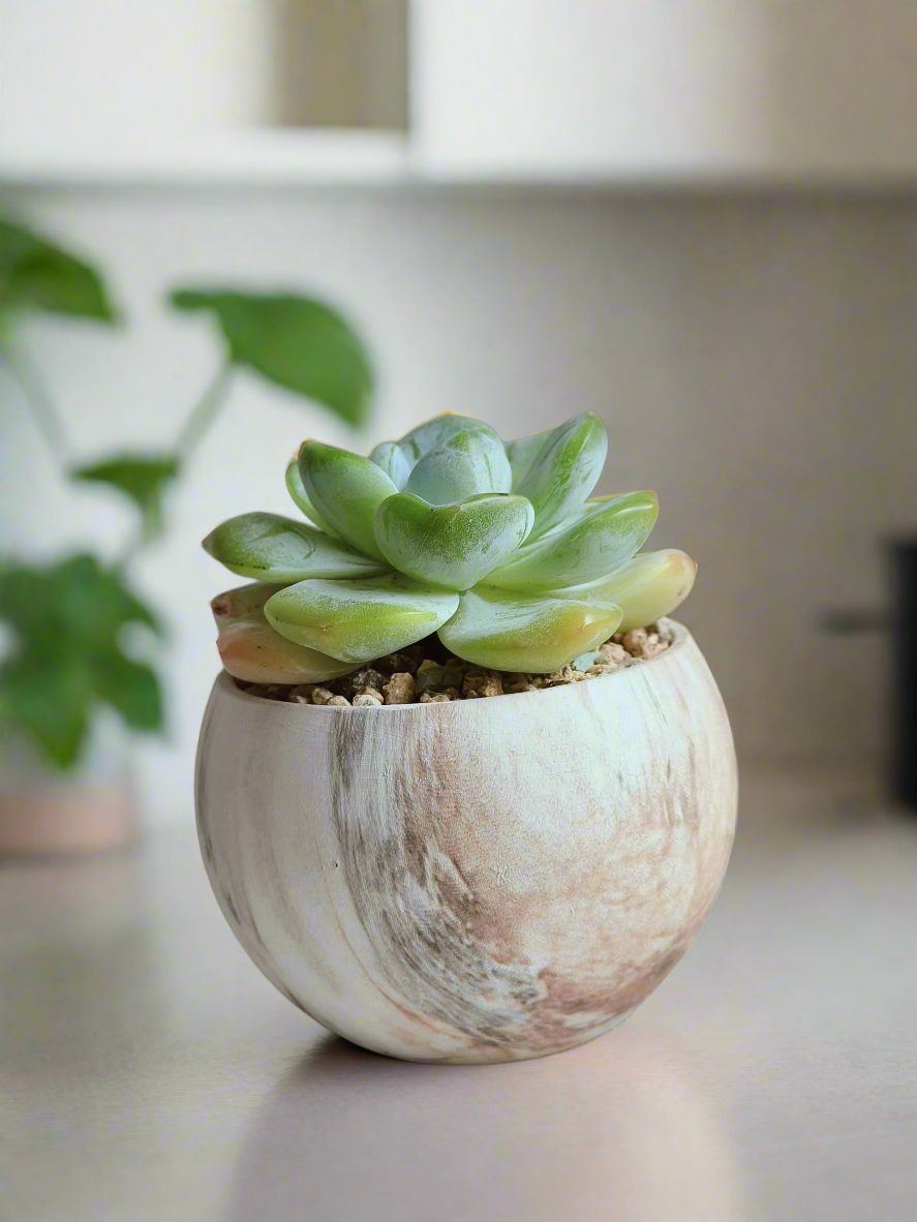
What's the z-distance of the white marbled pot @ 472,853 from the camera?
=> around 31.7 centimeters
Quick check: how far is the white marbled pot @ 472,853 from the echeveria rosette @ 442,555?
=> around 4.9 centimeters
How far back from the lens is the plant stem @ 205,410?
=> around 60.2 centimeters
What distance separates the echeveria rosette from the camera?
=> around 31.9 centimeters
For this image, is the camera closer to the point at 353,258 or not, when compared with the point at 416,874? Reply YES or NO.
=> NO
